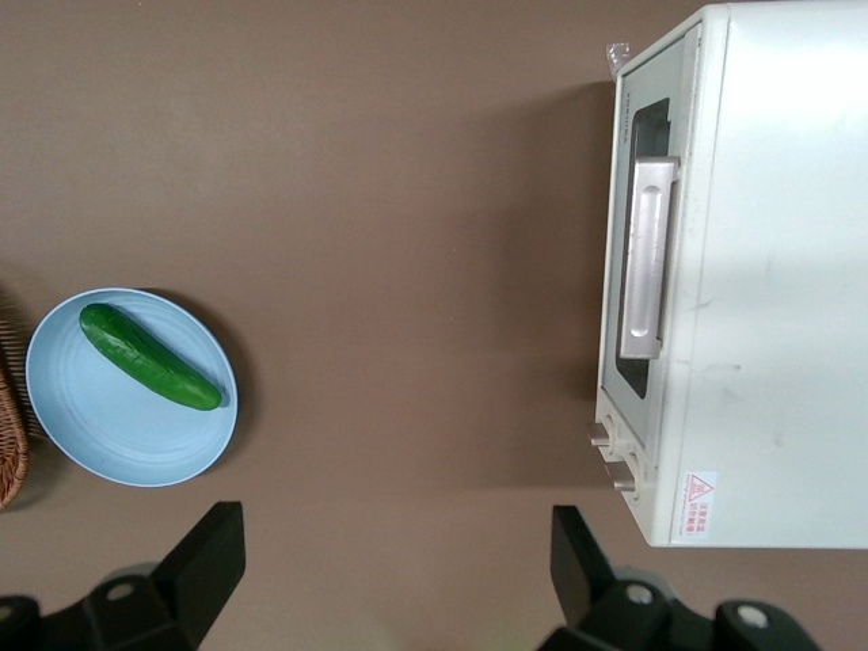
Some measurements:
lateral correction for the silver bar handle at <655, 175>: right
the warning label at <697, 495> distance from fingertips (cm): 29.3
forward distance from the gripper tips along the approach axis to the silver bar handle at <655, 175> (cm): 19.1
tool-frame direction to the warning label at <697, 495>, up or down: down
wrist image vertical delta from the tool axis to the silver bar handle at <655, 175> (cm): up: 12.5
